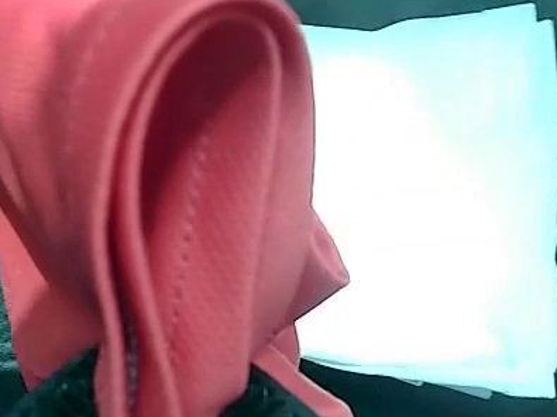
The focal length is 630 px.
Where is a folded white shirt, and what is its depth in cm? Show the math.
Pixel: (430, 188)
Edge pixels: (430, 19), (430, 381)
Size in the image = 381 - 19 = 362 px
Physical size ≈ 15.9 cm
Depth = focal length · physical size / size in the image = 630 · 15.9 / 362 = 27.7 cm
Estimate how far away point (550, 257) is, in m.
0.28
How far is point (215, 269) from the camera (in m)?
0.10
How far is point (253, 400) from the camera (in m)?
0.11
